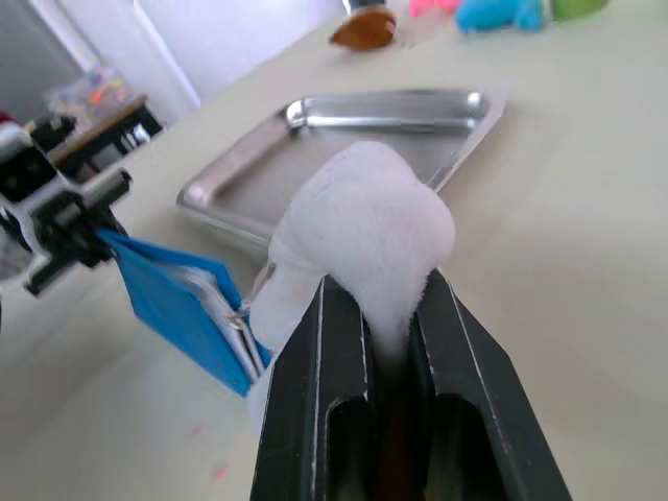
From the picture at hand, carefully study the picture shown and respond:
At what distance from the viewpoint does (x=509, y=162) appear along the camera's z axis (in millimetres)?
287

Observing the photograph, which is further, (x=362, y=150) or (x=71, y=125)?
(x=71, y=125)

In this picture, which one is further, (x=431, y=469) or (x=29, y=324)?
(x=29, y=324)

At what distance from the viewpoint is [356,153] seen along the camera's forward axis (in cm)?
9.9

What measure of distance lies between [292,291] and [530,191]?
0.21m

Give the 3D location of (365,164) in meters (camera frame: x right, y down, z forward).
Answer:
(0.007, -0.019, 0.091)

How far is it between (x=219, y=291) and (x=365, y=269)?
151 millimetres

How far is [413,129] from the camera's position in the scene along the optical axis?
0.40 metres

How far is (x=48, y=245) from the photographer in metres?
0.32

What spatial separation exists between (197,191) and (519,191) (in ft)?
1.05

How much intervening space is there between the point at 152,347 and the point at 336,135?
11.25 inches

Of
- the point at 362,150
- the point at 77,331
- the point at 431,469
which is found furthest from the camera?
the point at 77,331

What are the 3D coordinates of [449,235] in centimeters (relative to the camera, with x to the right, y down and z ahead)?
(2.2, -0.3, 7.8)

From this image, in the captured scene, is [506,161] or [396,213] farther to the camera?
[506,161]

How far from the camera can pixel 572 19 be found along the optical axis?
0.44 m

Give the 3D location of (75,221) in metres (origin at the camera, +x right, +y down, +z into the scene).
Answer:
(-0.200, -0.022, 0.315)

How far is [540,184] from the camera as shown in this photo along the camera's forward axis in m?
0.26

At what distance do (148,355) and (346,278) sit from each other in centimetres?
28.4

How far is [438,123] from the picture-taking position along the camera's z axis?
385mm

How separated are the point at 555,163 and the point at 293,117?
32.1cm

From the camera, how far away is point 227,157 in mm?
462

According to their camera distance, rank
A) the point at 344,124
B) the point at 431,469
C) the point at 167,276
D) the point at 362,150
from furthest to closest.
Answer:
the point at 344,124 > the point at 167,276 > the point at 362,150 > the point at 431,469

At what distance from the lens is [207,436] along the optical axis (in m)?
0.23
